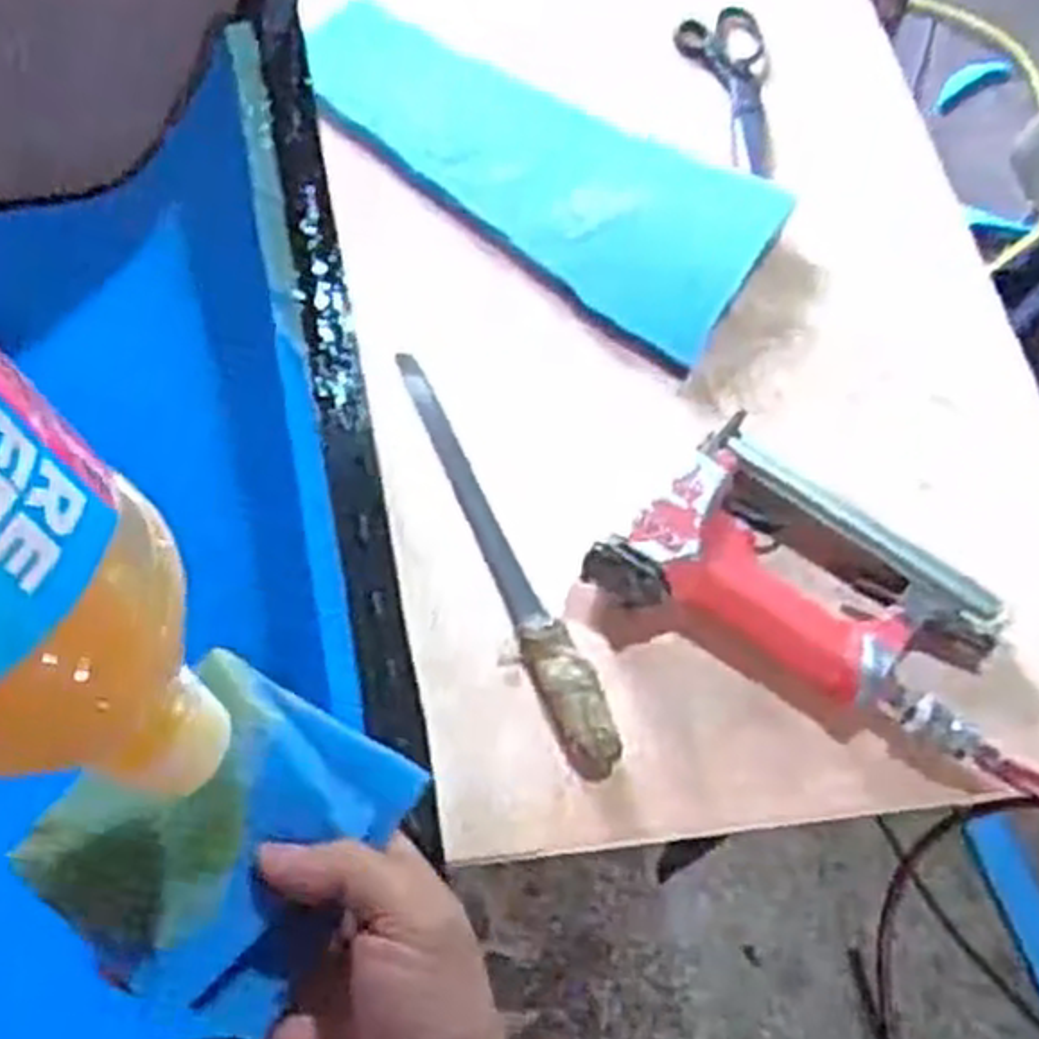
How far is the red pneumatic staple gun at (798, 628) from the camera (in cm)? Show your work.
Edge pixels: (695, 448), (982, 767)
Real span ≈ 24.1 cm
Span in pixels = √((982 - 695)² + (767 - 448)²) = 429 px
Focal length ≈ 1240 px
Distance from the camera = focal length × real span / span in pixels = 1240 × 24.1 / 429 = 69.7 cm
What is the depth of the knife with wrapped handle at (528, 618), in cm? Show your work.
Edge pixels: (408, 353), (606, 779)
Real span ≈ 27.2 cm
Span in pixels = √((606 - 408)² + (779 - 353)²) = 470 px
Distance from the camera = focal length × real span / span in pixels = 1240 × 27.2 / 470 = 71.8 cm
